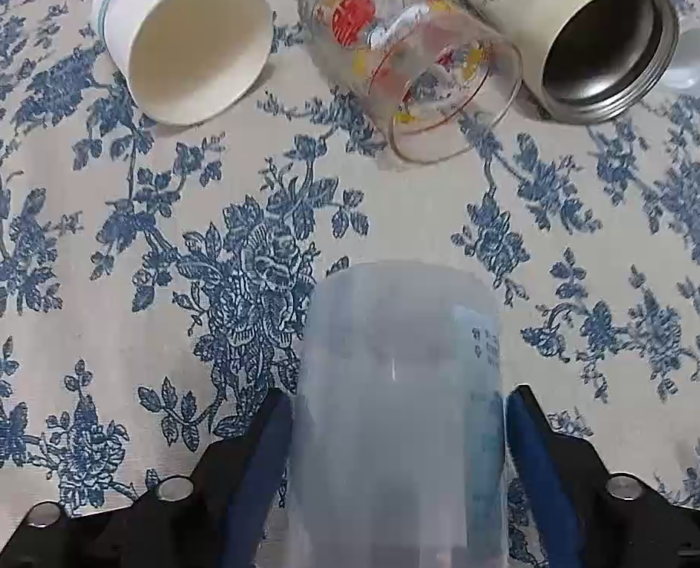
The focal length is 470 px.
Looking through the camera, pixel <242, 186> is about 0.187 metres away.
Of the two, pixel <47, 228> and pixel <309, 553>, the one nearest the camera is pixel <309, 553>.
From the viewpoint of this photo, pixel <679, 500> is 0.140 metres away.
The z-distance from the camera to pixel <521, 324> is 0.171 metres.
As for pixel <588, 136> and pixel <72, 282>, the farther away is pixel <588, 136>.
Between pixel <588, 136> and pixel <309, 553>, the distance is 0.238 metres.
